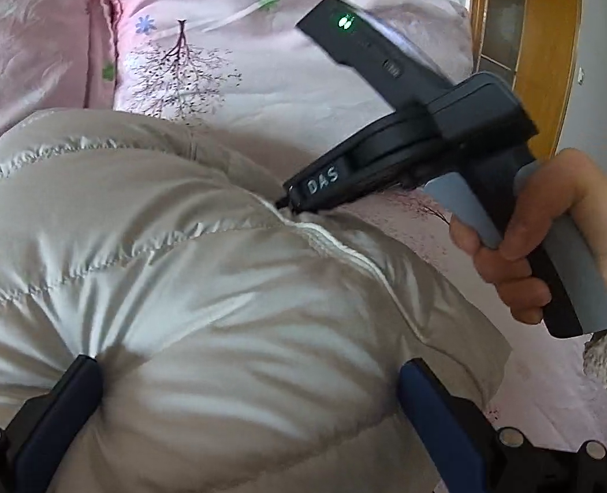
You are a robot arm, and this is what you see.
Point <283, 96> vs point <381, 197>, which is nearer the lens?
Point <283, 96>.
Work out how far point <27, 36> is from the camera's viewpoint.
0.225 m.
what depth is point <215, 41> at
0.319 m.
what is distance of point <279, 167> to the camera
0.380 m.
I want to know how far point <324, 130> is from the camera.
0.382 m.
